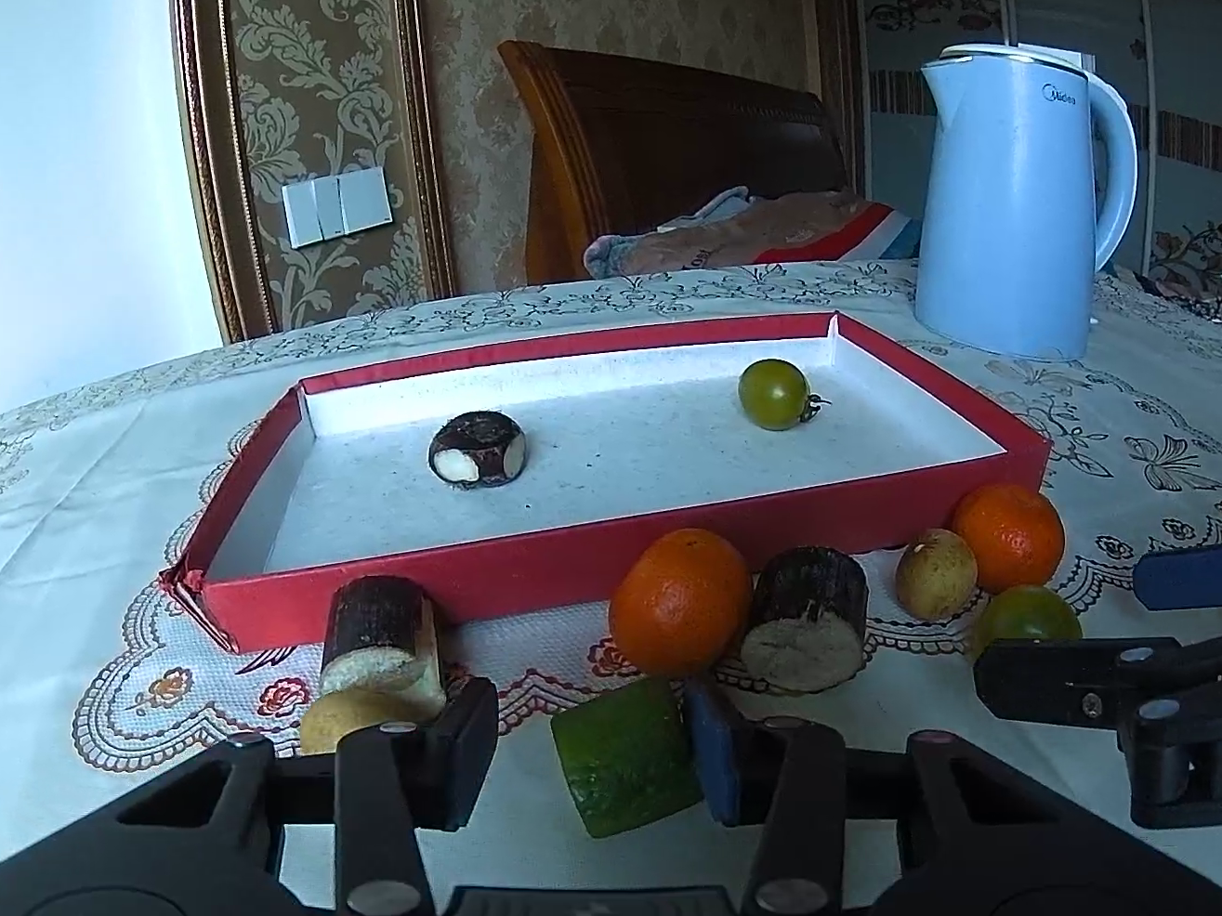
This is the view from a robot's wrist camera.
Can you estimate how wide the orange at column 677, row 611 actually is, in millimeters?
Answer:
34 mm
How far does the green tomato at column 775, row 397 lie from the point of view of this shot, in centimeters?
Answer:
31.0 cm
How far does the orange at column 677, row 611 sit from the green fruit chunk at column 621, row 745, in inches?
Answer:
2.0 in
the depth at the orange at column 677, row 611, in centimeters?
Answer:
17.9 cm
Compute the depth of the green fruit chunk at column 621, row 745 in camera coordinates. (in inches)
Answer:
5.4 in
